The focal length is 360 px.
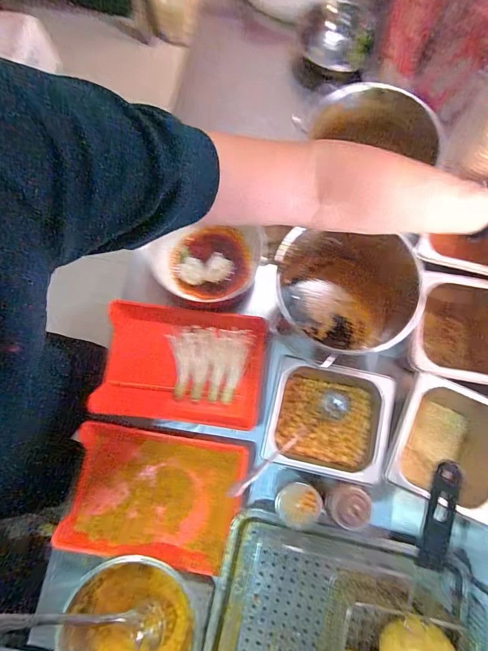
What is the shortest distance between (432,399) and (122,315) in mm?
595

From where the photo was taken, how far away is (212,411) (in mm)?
669

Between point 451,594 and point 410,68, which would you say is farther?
point 410,68

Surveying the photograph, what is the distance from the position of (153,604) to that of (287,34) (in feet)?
4.186

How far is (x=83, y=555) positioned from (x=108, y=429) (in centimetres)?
21.2

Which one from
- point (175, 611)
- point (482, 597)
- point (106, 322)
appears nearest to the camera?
point (482, 597)

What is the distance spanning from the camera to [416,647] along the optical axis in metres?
0.496

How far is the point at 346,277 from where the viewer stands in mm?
674

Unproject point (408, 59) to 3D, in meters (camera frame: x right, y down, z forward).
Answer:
(0.353, -0.566, 0.797)

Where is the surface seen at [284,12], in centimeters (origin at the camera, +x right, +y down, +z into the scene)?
(10.2, -76.0, 92.7)

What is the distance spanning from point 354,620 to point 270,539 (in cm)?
17.2

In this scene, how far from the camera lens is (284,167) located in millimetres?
293

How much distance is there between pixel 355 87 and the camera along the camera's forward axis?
2.040 ft

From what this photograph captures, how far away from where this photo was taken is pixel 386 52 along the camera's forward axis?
2.756ft

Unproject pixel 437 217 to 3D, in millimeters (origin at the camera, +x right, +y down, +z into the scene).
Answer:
(188, -104, 352)

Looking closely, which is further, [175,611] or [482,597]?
[175,611]

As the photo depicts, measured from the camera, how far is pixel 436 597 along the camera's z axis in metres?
0.523

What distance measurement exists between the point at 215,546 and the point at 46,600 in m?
0.274

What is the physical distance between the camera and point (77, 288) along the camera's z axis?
2.367ft

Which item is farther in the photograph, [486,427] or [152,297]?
[152,297]

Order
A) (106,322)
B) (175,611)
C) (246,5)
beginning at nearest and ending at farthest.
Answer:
1. (175,611)
2. (106,322)
3. (246,5)

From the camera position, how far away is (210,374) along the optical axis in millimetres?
696

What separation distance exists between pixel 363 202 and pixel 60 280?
23.92 inches
